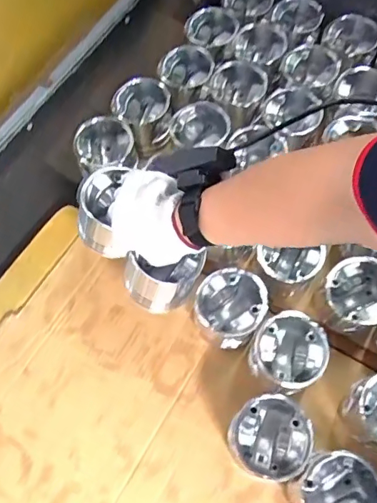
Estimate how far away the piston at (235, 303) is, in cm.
64.9
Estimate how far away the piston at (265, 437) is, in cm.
58.7
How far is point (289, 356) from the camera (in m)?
0.582
